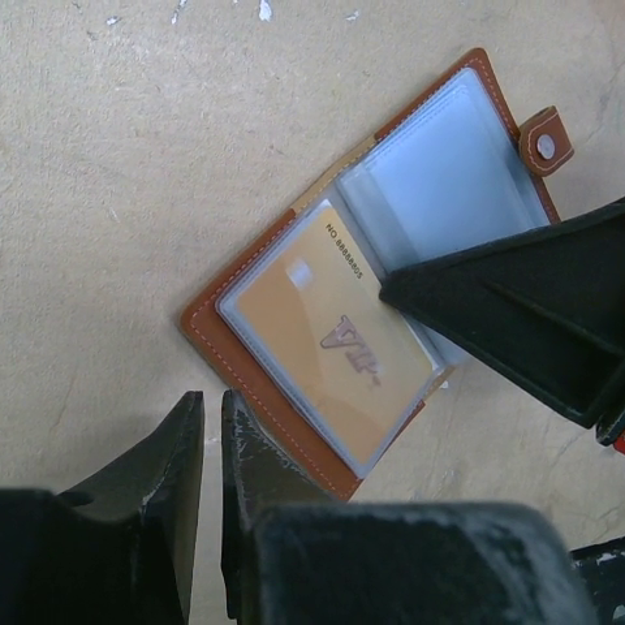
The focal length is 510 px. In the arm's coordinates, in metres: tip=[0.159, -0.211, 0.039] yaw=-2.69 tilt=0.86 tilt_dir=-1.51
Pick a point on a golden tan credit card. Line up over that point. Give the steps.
Golden tan credit card: pixel (352, 365)
Spot straight below the gripper: (184, 386)
Offset right in the image ≈ 0.063 m
Offset up in the image ≈ 0.005 m
Image right, in the arm's axes = (cos(yaw), sin(yaw)) = (cos(-2.69), sin(-2.69)) = (-0.900, -0.436)
Image up, in the arm's axes = (-sin(yaw), cos(yaw)) = (0.436, -0.900)
Move = offset right * image right + offset up * image up = 0.063 * (-0.900, -0.436) + 0.005 * (0.436, -0.900) = (-0.055, -0.032) m
Goal = tip + move = (0.159, -0.211) + (-0.055, -0.032) = (0.104, -0.243) m
Distance to move = sqrt((-0.055)^2 + (-0.032)^2) = 0.064 m
Already lined up (within 0.02 m)? 0.064 >= 0.02, so no
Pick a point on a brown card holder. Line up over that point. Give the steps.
Brown card holder: pixel (203, 326)
Spot straight below the gripper: (184, 386)
Offset right in the image ≈ 0.004 m
Offset up in the image ≈ 0.022 m
Image right, in the arm's axes = (cos(yaw), sin(yaw)) = (cos(-2.69), sin(-2.69)) = (-0.900, -0.436)
Image up, in the arm's axes = (-sin(yaw), cos(yaw)) = (0.436, -0.900)
Move = offset right * image right + offset up * image up = 0.004 * (-0.900, -0.436) + 0.022 * (0.436, -0.900) = (0.006, -0.022) m
Goal = tip + move = (0.159, -0.211) + (0.006, -0.022) = (0.165, -0.233) m
Distance to move = sqrt(0.006^2 + (-0.022)^2) = 0.023 m
Already lined up (within 0.02 m)? 0.023 >= 0.02, so no
